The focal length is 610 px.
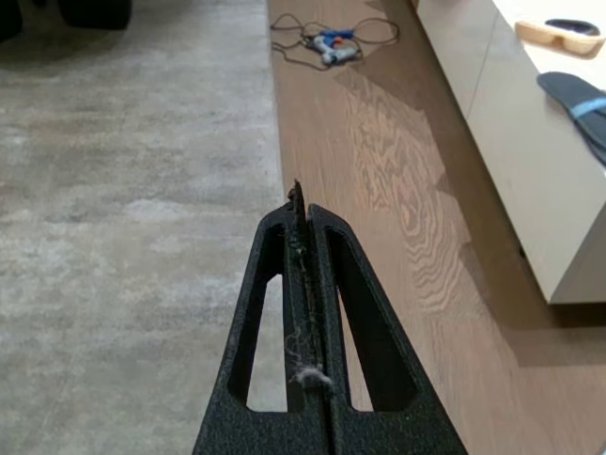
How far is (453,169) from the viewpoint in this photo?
1574 millimetres

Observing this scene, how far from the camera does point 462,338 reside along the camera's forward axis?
47.89 inches

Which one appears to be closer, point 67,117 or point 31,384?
point 31,384

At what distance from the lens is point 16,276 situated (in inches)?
49.07

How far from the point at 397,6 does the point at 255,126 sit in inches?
33.16

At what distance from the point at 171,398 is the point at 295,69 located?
112.5 cm

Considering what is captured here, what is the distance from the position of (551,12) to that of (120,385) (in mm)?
1083

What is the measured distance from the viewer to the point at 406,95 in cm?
179.0

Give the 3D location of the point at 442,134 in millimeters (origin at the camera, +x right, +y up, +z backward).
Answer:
(364, 246, -1671)

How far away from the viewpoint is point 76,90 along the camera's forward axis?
5.642 feet

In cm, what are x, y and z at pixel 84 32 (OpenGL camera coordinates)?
(-71.3, 63.3, -194.2)

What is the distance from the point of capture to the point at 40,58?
1.826 metres

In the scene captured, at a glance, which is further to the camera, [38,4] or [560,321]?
[38,4]

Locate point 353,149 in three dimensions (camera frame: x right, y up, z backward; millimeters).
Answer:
(126, 201, -1609)

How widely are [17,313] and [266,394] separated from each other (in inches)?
22.11

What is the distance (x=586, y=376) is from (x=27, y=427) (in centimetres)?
103.1

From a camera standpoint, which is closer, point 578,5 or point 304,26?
point 578,5

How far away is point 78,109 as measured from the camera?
1.664m

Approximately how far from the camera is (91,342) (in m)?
1.151

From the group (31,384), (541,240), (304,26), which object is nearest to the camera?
(31,384)

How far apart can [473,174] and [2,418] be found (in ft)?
3.922

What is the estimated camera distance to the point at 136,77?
1780 mm

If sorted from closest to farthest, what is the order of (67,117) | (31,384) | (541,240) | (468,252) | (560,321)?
(31,384)
(541,240)
(560,321)
(468,252)
(67,117)
